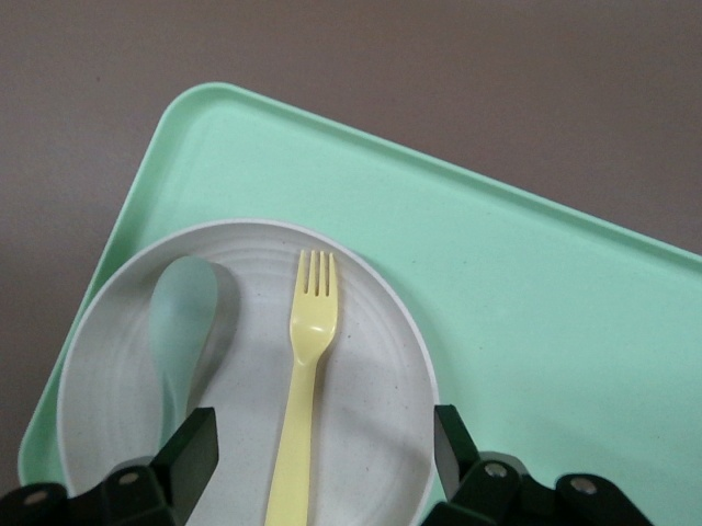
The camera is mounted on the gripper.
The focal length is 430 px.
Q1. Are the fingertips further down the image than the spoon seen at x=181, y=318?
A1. Yes.

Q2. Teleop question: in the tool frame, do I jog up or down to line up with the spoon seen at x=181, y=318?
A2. Up.

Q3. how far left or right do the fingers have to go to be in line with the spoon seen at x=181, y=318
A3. Left: 7 centimeters.

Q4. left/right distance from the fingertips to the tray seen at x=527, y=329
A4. Right: 10 centimeters.

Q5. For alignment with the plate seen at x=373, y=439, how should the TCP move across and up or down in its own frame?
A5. Right: 2 centimeters, then down: 4 centimeters.

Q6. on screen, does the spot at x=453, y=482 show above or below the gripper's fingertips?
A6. Below.

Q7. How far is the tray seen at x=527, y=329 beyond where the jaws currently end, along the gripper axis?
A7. 6 centimeters.

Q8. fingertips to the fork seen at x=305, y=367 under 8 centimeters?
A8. Yes.

